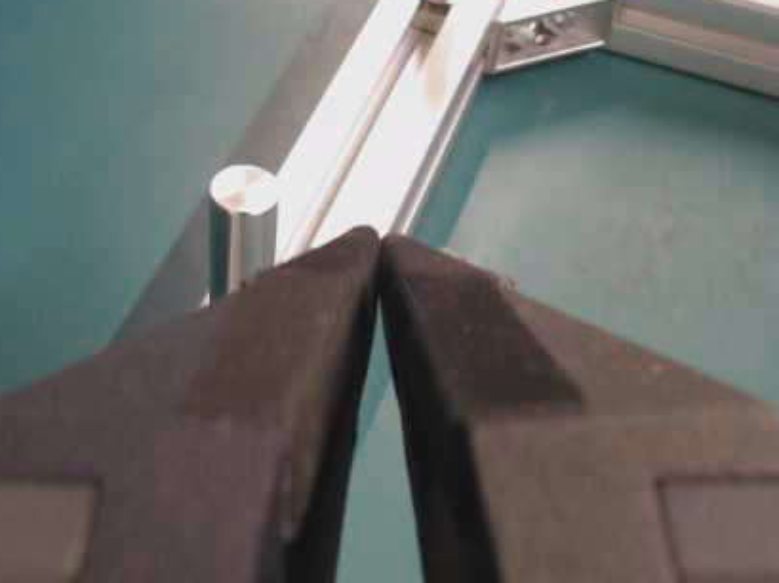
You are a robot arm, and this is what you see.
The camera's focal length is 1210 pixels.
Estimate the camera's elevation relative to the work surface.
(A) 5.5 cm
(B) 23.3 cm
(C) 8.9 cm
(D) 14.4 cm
B
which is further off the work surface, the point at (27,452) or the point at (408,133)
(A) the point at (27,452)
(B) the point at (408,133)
A
